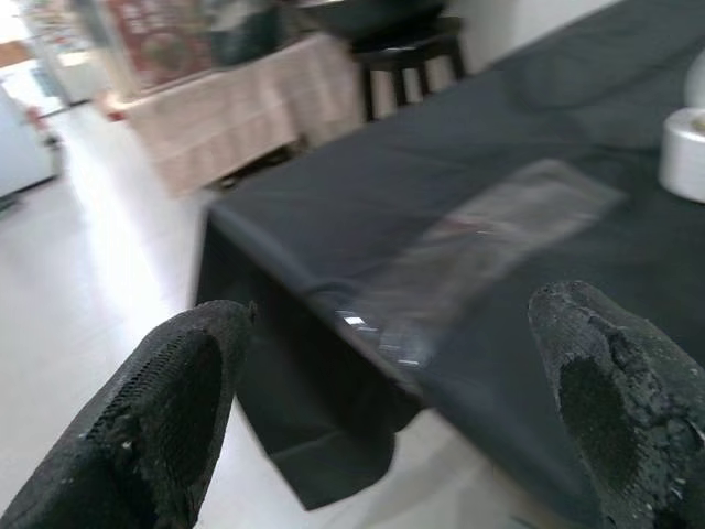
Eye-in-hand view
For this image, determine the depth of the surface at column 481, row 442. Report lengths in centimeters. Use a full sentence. The surface at column 481, row 442 lies at roughly 17.1 centimeters from the camera.
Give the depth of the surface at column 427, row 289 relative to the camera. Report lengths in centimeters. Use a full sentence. The surface at column 427, row 289 is at a depth of 23.2 centimeters.
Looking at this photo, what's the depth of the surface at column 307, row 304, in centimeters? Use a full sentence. The distance from the camera to the surface at column 307, row 304 is 26.6 centimeters.
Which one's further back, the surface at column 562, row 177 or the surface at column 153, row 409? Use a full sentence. Of the surface at column 562, row 177 and the surface at column 153, row 409, the one sitting further away is the surface at column 562, row 177.
